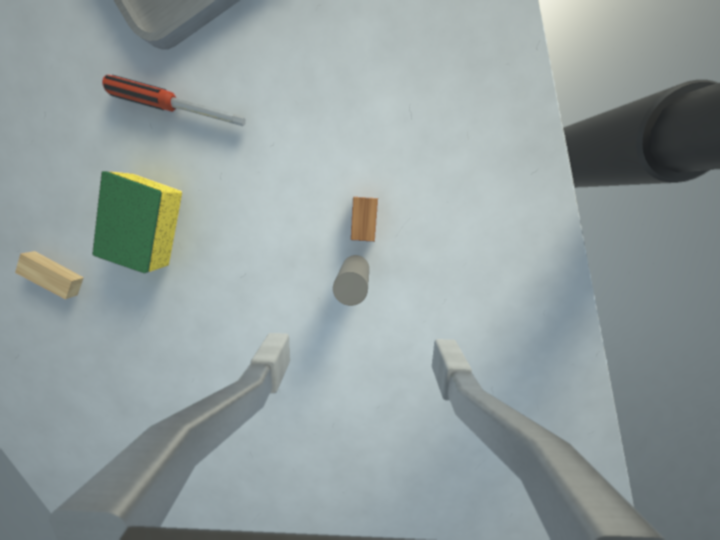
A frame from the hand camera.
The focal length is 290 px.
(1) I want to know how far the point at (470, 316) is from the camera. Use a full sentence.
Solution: From the lens, the point at (470, 316) is about 34.4 centimeters away.
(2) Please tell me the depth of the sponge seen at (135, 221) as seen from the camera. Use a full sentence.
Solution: The range from the camera to the sponge seen at (135, 221) is 29.6 centimeters.
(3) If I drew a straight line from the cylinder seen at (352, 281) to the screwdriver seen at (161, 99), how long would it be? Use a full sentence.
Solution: Between the cylinder seen at (352, 281) and the screwdriver seen at (161, 99), the distance is 26.2 centimeters.
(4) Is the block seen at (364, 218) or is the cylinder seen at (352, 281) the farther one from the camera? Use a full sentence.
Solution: Of the block seen at (364, 218) and the cylinder seen at (352, 281), the camera is farther from the block.
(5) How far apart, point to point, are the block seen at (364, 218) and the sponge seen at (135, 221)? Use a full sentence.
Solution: Measured point to point, the block seen at (364, 218) and the sponge seen at (135, 221) are 23.5 centimeters apart.
